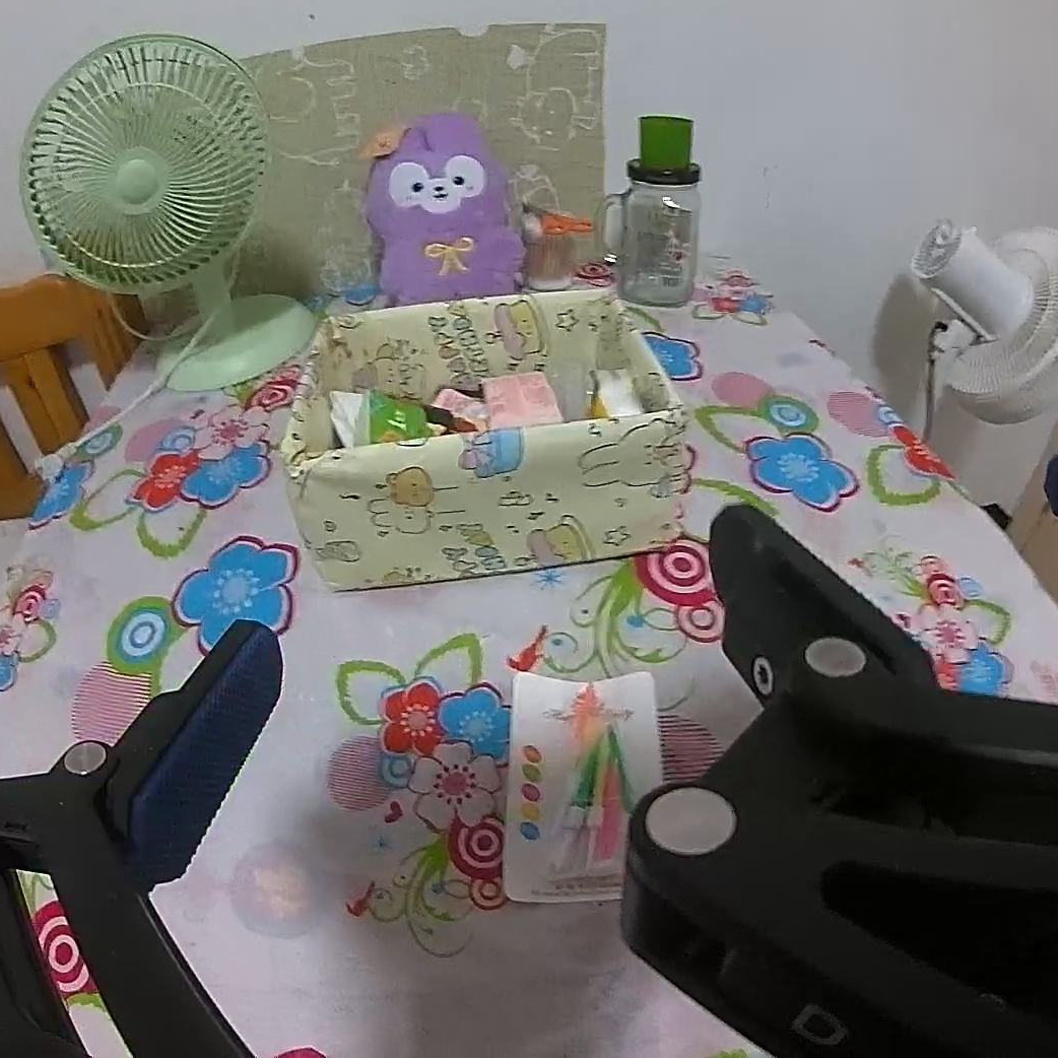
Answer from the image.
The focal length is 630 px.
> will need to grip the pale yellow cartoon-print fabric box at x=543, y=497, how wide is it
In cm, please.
19.2 cm.
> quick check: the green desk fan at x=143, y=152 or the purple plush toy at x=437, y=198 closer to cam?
The green desk fan.
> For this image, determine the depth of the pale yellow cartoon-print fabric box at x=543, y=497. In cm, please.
30.8 cm.
